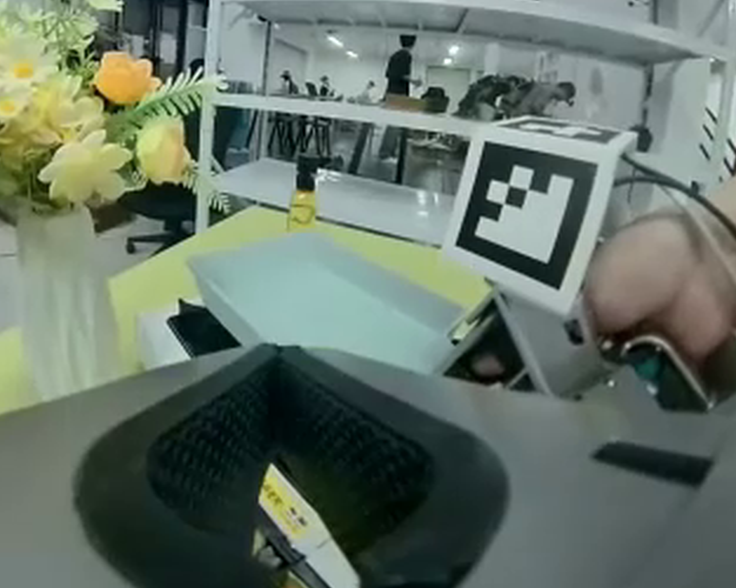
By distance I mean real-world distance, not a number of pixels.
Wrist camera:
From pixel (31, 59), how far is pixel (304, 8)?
~142.9 cm.
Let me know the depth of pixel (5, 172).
~11.3 cm.
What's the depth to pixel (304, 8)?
~109.3 cm.
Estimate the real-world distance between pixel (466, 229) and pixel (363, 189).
~156.8 cm.
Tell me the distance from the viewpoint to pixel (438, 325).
~35.4 cm.
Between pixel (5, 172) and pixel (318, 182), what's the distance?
~158.3 cm.
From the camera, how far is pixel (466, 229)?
~17.6 cm.
